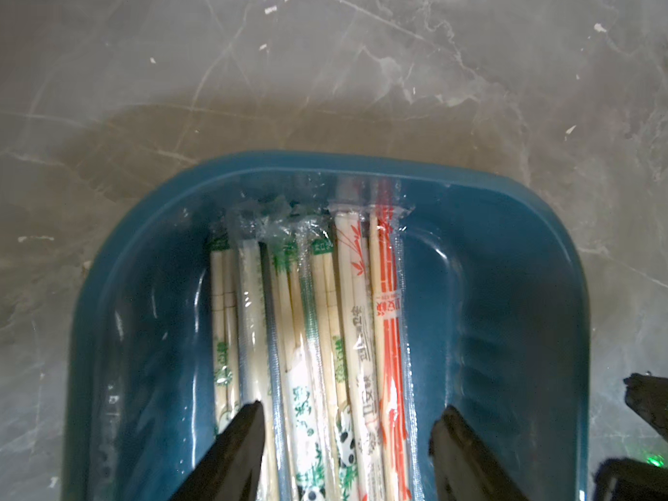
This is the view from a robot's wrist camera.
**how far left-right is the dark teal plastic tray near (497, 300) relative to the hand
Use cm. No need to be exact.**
Just about 7 cm right.

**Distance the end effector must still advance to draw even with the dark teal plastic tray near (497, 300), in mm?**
About 61 mm.

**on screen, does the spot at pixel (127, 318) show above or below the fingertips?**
In the picture, the spot at pixel (127, 318) is above the fingertips.

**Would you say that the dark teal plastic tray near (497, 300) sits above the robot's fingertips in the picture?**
Yes.

